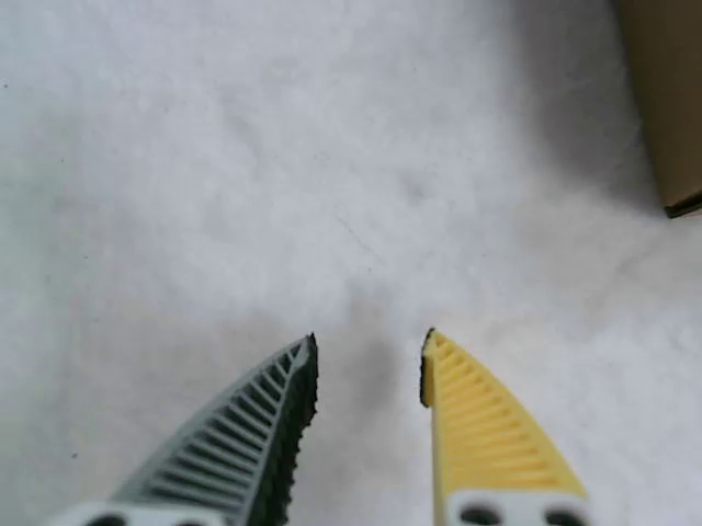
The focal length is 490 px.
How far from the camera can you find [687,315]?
173 mm

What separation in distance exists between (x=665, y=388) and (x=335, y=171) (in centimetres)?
14.0

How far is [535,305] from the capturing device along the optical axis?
178mm

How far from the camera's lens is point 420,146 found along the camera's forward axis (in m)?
0.192

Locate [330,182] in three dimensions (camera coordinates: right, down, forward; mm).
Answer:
(-8, -32, 191)

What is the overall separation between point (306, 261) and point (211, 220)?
4.1 centimetres

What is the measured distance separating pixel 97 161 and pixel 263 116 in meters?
0.070

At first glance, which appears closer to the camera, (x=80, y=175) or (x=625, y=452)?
(x=625, y=452)

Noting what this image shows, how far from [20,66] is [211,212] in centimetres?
11.0

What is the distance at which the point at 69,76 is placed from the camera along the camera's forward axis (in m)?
0.208

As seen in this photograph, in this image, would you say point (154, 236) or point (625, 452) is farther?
point (154, 236)

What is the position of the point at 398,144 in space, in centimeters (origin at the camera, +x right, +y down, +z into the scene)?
(1.8, -4.7, 19.3)

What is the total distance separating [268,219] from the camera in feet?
0.624

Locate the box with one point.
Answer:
(665,100)

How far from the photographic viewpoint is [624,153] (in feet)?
0.611

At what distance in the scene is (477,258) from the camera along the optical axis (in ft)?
0.600

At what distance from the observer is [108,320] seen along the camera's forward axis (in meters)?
0.188
